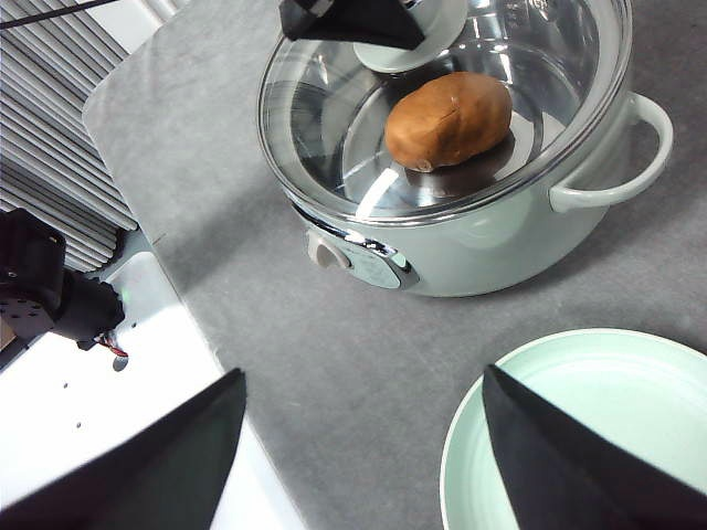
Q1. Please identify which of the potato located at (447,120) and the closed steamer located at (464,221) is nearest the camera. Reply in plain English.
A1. It's the closed steamer.

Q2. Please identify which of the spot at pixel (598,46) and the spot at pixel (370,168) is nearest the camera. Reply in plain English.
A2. It's the spot at pixel (598,46).

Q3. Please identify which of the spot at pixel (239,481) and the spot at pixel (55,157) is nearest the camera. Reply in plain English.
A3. It's the spot at pixel (239,481).

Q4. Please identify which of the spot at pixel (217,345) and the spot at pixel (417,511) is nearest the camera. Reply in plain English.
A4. It's the spot at pixel (417,511).

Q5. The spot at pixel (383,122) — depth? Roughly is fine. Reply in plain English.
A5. Roughly 44 cm.

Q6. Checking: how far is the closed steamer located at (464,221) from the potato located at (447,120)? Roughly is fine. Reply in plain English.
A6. approx 10 cm

